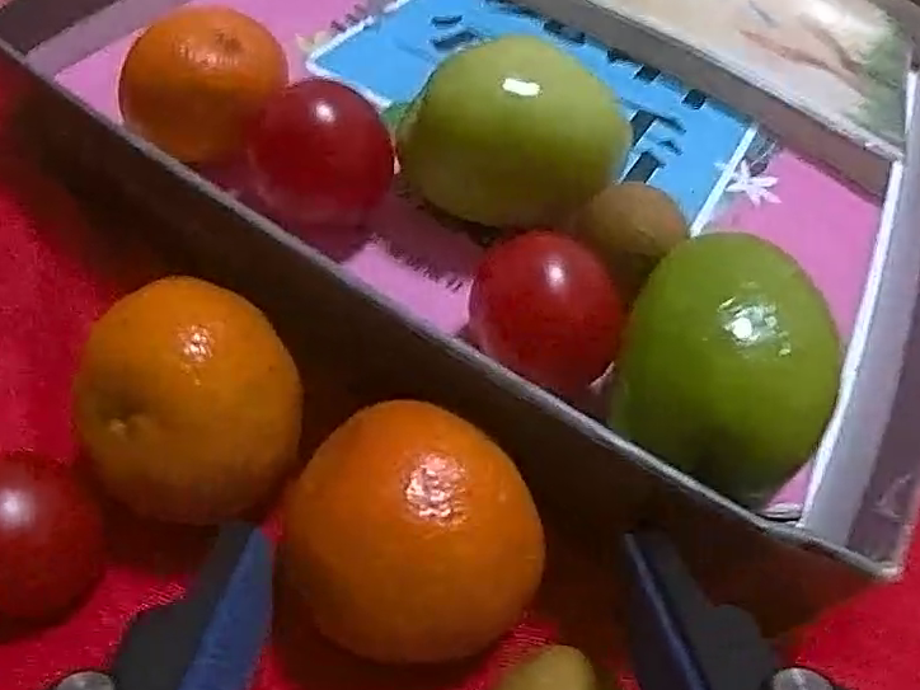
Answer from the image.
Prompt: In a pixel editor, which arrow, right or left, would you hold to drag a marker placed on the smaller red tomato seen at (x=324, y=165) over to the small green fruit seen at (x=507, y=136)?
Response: right

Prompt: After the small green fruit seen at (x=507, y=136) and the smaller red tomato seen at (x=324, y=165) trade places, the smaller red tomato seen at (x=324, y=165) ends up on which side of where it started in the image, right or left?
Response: right

